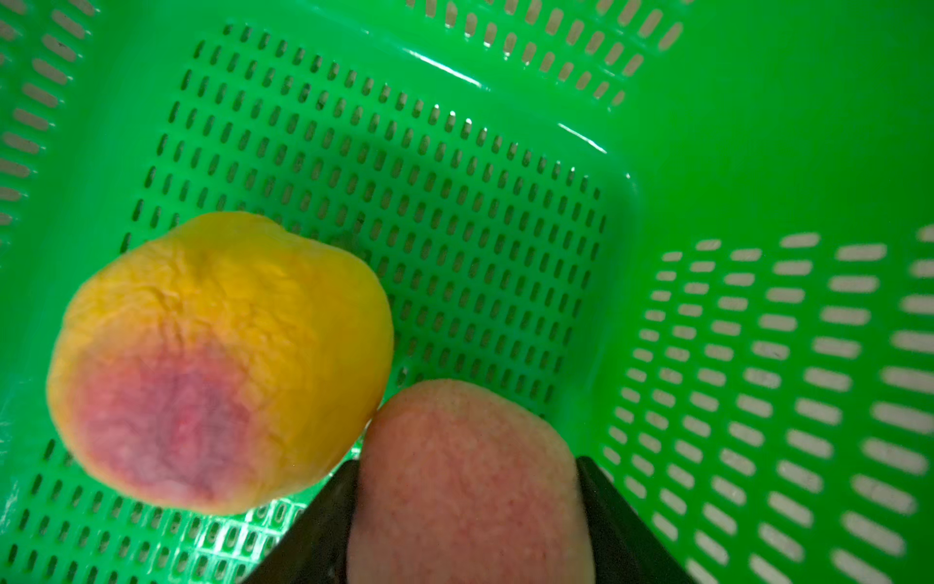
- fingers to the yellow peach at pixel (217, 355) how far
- 0.070m.
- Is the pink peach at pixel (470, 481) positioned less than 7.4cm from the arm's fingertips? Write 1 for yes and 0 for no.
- 1
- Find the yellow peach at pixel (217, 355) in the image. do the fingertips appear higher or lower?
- Lower.
